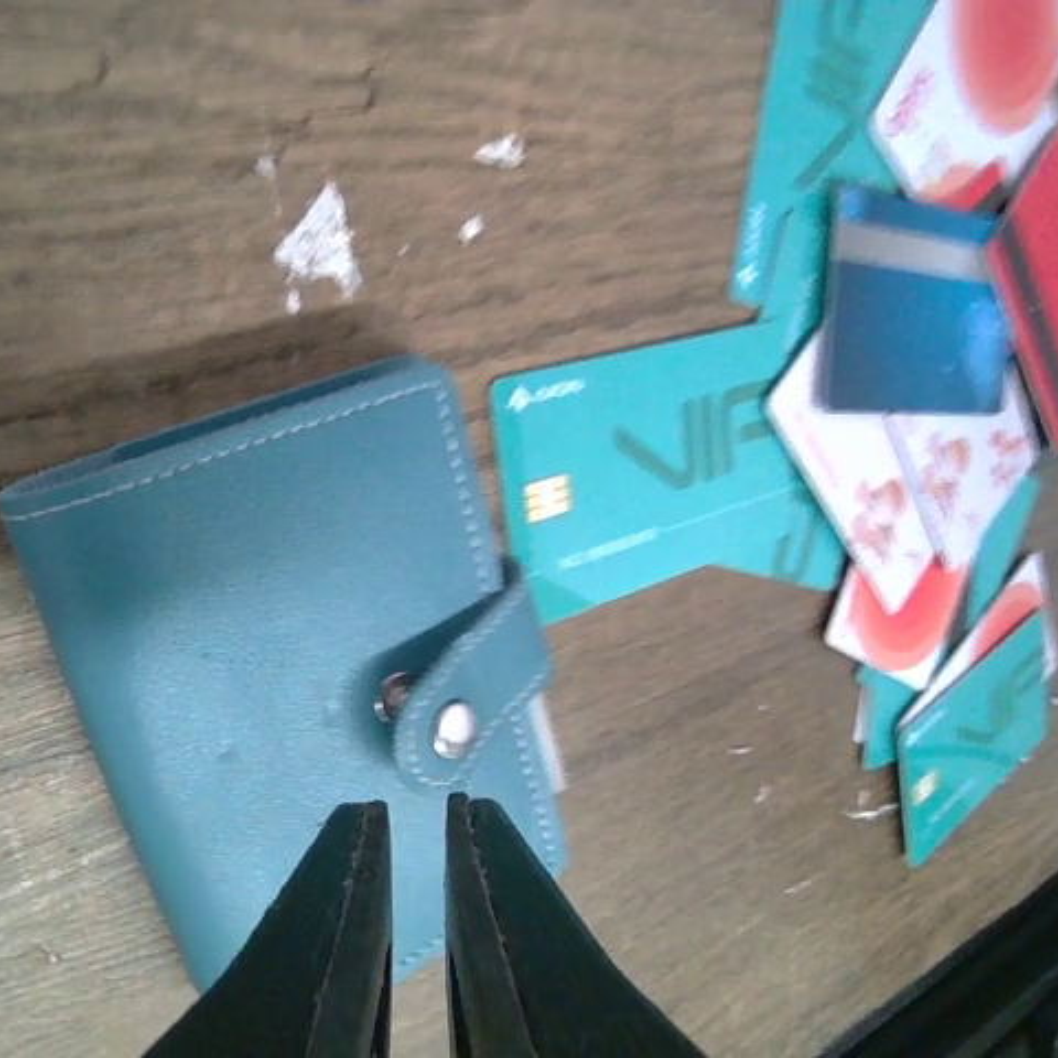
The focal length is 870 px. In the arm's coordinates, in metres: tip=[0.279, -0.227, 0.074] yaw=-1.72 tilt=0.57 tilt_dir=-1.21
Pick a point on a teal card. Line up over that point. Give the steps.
Teal card: pixel (981, 728)
Where the gripper would land: (270, 713)
Error right in the image ~ 0.250 m
Error up in the image ~ -0.060 m
Image right, in the arm's axes = (cos(yaw), sin(yaw)) = (cos(-1.72), sin(-1.72)) = (-0.149, -0.989)
Image up, in the arm's axes = (-sin(yaw), cos(yaw)) = (0.989, -0.149)
Move = error right * image right + error up * image up = 0.250 * (-0.149, -0.989) + (-0.060) * (0.989, -0.149) = (-0.097, -0.238) m
Target = tip + move = (0.279, -0.227) + (-0.097, -0.238) = (0.182, -0.465) m
Distance to move = sqrt((-0.097)**2 + (-0.238)**2) = 0.257 m
Lined up before the move (within 0.02 m)? 0.257 >= 0.02, so no
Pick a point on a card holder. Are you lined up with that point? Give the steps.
Card holder: pixel (289, 622)
Where the gripper would land: (270, 713)
Error right in the image ~ 0.004 m
Error up in the image ~ 0.015 m
Image right, in the arm's axes = (cos(yaw), sin(yaw)) = (cos(-1.72), sin(-1.72)) = (-0.149, -0.989)
Image up, in the arm's axes = (-sin(yaw), cos(yaw)) = (0.989, -0.149)
Move = error right * image right + error up * image up = 0.004 * (-0.149, -0.989) + 0.015 * (0.989, -0.149) = (0.014, -0.006) m
Target = tip + move = (0.279, -0.227) + (0.014, -0.006) = (0.293, -0.233) m
Distance to move = sqrt(0.014**2 + (-0.006)**2) = 0.015 m
Lined up (within 0.02 m)? 0.015 < 0.02, so yes
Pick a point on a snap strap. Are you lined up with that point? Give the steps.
Snap strap: pixel (497, 666)
Where the gripper would land: (270, 713)
Error right in the image ~ 0.042 m
Error up in the image ~ 0.002 m
Image right, in the arm's axes = (cos(yaw), sin(yaw)) = (cos(-1.72), sin(-1.72)) = (-0.149, -0.989)
Image up, in the arm's axes = (-sin(yaw), cos(yaw)) = (0.989, -0.149)
Move = error right * image right + error up * image up = 0.042 * (-0.149, -0.989) + 0.002 * (0.989, -0.149) = (-0.004, -0.042) m
Target = tip + move = (0.279, -0.227) + (-0.004, -0.042) = (0.275, -0.269) m
Distance to move = sqrt((-0.004)**2 + (-0.042)**2) = 0.042 m
Lined up (within 0.02 m)? 0.042 >= 0.02, so no
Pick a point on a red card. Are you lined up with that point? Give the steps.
Red card: pixel (1045, 252)
Where the gripper would land: (270, 713)
Error right in the image ~ 0.249 m
Error up in the image ~ 0.090 m
Image right, in the arm's axes = (cos(yaw), sin(yaw)) = (cos(-1.72), sin(-1.72)) = (-0.149, -0.989)
Image up, in the arm's axes = (-sin(yaw), cos(yaw)) = (0.989, -0.149)
Move = error right * image right + error up * image up = 0.249 * (-0.149, -0.989) + 0.090 * (0.989, -0.149) = (0.052, -0.260) m
Target = tip + move = (0.279, -0.227) + (0.052, -0.260) = (0.331, -0.487) m
Distance to move = sqrt(0.052**2 + (-0.260)**2) = 0.265 m
Lined up (within 0.02 m)? 0.265 >= 0.02, so no
